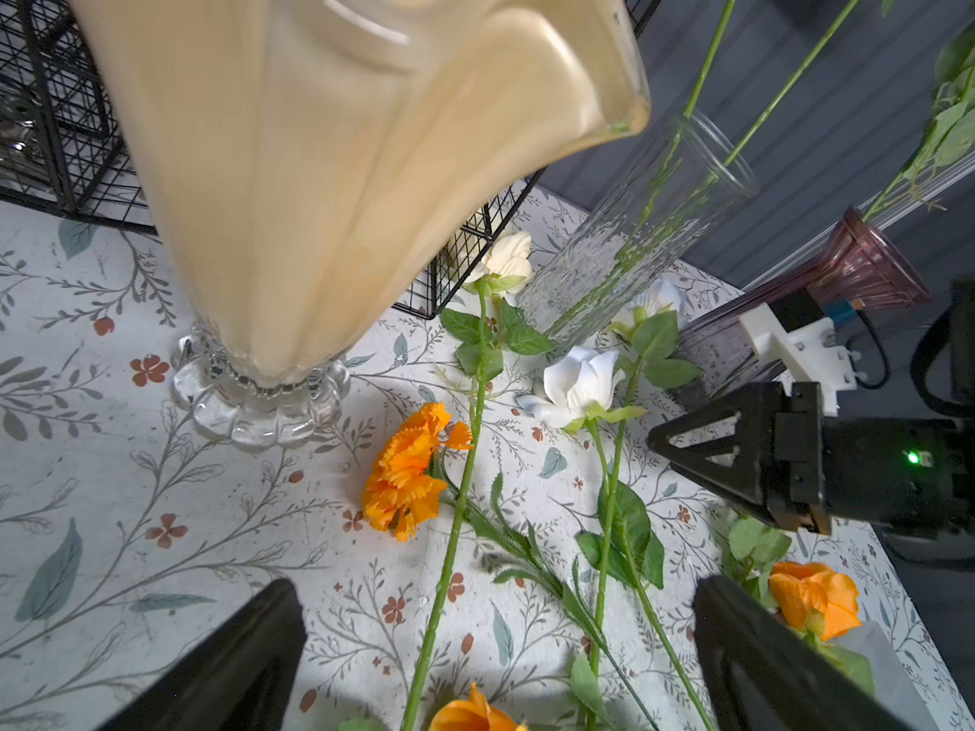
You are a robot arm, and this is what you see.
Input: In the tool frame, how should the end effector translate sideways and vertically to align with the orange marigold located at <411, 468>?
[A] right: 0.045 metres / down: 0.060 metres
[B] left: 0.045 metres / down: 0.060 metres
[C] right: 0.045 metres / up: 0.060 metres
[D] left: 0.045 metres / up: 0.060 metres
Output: [B]
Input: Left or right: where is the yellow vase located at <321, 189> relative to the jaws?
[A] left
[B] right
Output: [A]
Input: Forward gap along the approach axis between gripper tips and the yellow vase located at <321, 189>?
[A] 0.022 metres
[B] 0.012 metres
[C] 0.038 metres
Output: [C]
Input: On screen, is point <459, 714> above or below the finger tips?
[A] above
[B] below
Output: [B]
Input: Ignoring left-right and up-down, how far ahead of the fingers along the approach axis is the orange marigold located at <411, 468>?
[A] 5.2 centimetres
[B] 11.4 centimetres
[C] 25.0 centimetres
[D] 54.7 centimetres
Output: [B]
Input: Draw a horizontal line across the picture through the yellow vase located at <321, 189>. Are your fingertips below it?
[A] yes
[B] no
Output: [A]
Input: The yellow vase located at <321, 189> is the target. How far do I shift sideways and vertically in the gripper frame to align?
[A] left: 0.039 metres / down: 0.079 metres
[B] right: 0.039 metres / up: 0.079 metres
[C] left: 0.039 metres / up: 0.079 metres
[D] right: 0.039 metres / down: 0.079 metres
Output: [C]
